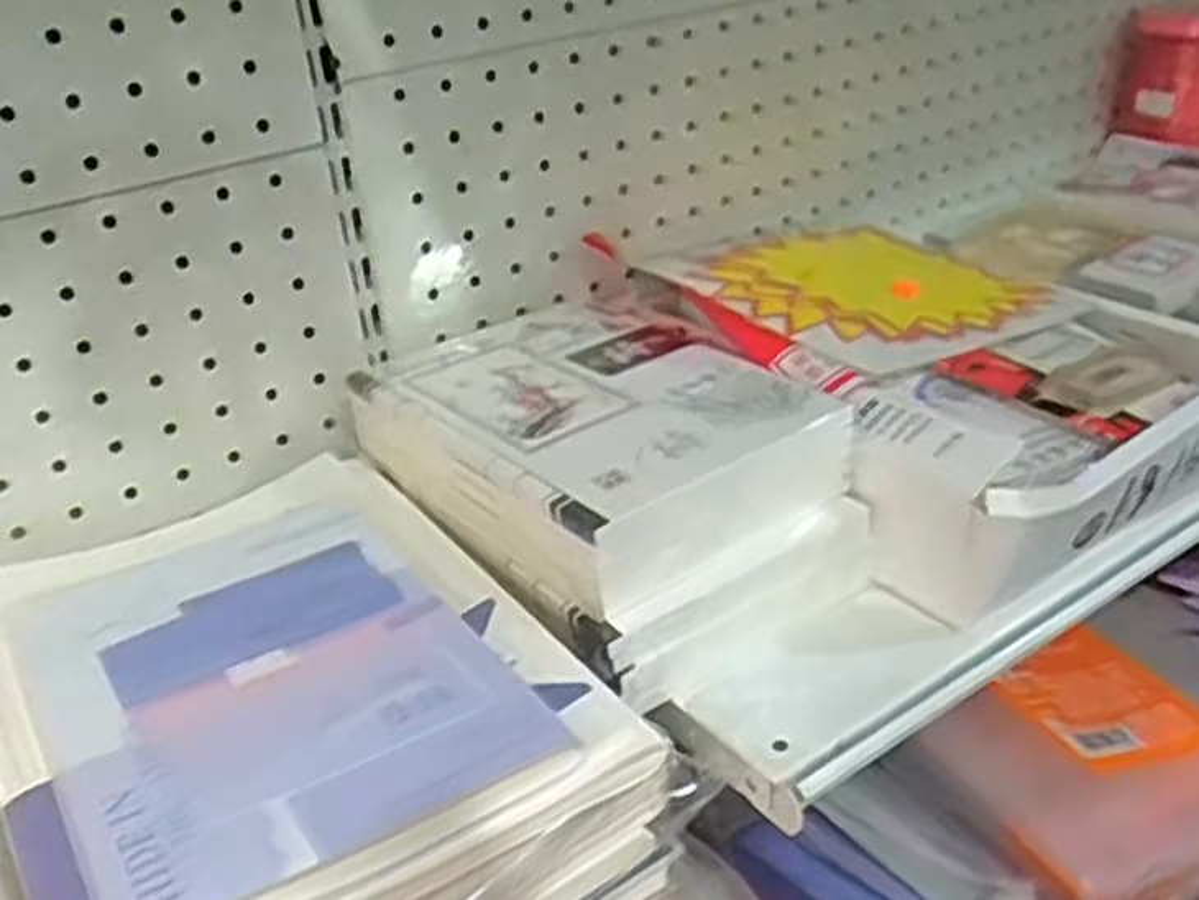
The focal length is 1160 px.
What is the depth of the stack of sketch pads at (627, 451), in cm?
53.8
